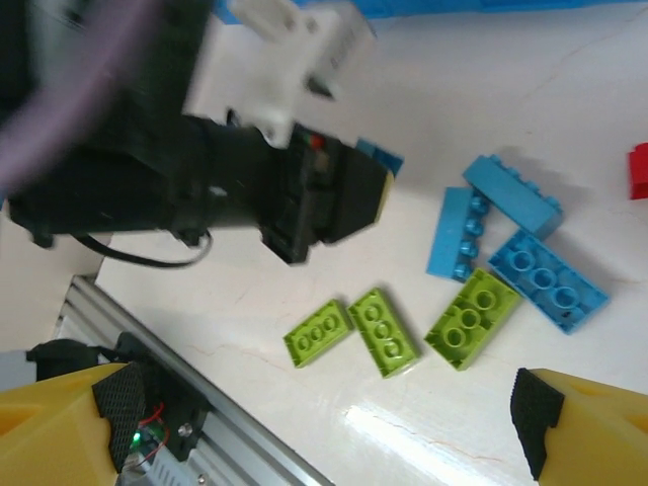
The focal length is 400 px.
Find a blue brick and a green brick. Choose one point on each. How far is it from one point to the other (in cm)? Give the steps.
Blue brick: at (532, 268), depth ≈ 25.1 cm
Green brick: at (484, 303), depth ≈ 26.5 cm
Difference across the image ≈ 3.4 cm
Depth difference = 26.5 − 25.1 = 1.4 cm
Distance = √(difference across the image² + depth difference²) = √(3.4² + 1.4²) = 3.7 cm
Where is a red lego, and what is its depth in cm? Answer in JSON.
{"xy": [638, 157], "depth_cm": 21.8}
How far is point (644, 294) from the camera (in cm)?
22.8
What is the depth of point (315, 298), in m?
0.366
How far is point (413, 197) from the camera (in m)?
0.329
